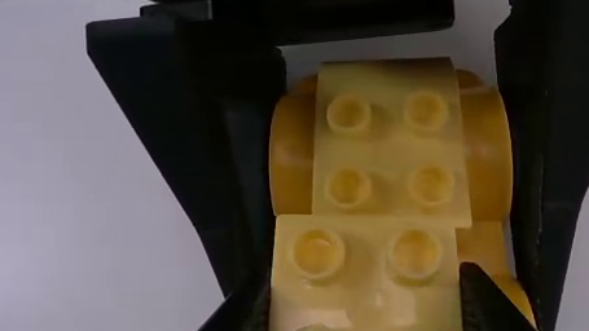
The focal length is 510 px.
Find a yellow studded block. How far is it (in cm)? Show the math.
Pixel: (387, 115)
Opposite edges: (315, 143), (464, 143)
Apparent size = 464 - 315 = 149 px
True size ≈ 3.0 cm
Distance from the camera = focal length · true size / apparent size = 510 · 3.0 / 149 = 10.3 cm
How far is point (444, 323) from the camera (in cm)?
8.2
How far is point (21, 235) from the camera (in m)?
0.14
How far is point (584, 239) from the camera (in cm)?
13.5
